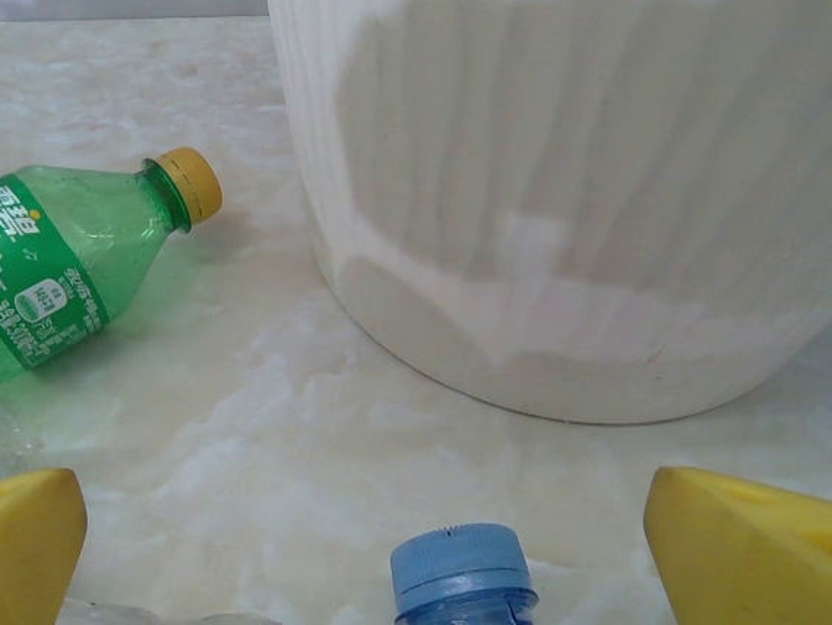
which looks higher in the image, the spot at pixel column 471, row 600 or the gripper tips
the gripper tips
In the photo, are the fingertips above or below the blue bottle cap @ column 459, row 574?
above
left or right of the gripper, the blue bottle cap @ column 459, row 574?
right
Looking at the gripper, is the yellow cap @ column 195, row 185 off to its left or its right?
left
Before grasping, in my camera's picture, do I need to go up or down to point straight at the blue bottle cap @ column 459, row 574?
down
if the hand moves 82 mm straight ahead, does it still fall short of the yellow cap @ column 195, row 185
yep
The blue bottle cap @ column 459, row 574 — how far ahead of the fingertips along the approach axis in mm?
15
